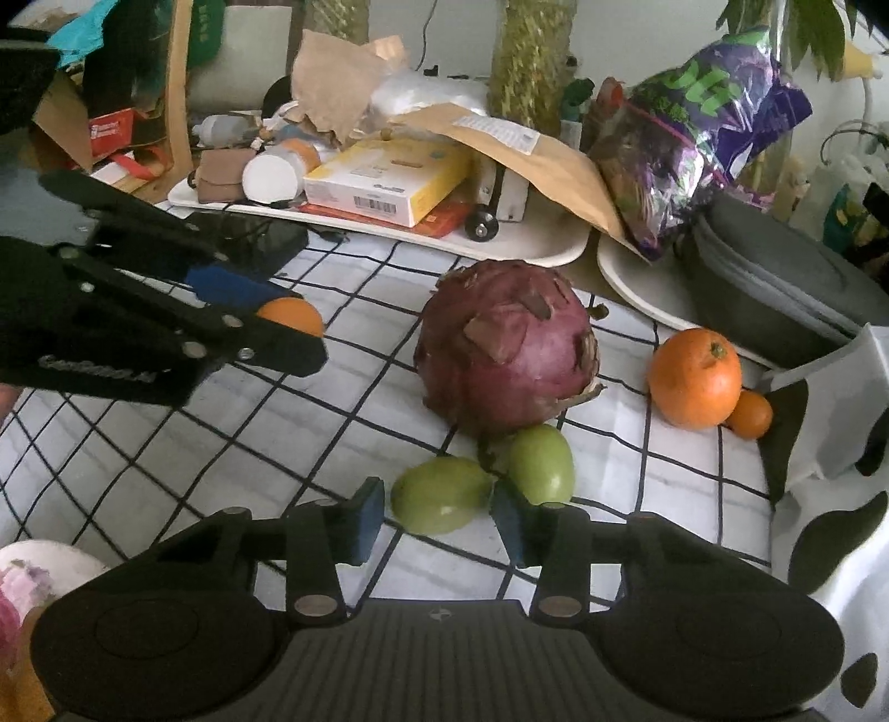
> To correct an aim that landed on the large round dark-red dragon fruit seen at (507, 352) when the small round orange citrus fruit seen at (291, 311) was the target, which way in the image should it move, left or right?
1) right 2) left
2) left
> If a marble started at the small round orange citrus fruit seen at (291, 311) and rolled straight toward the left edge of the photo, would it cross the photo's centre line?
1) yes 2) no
2) no
